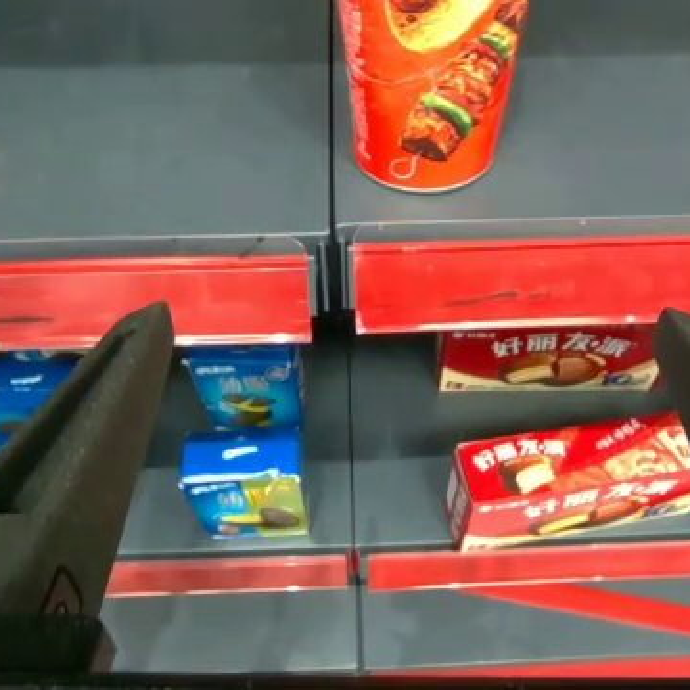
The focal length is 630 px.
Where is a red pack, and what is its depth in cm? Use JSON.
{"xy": [543, 485], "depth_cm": 51.9}
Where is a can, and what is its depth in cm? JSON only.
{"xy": [434, 48], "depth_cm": 23.8}
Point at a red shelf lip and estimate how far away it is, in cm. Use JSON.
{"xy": [449, 284], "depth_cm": 29.0}
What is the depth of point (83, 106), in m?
0.329
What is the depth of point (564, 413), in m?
0.670
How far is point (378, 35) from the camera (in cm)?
23.6
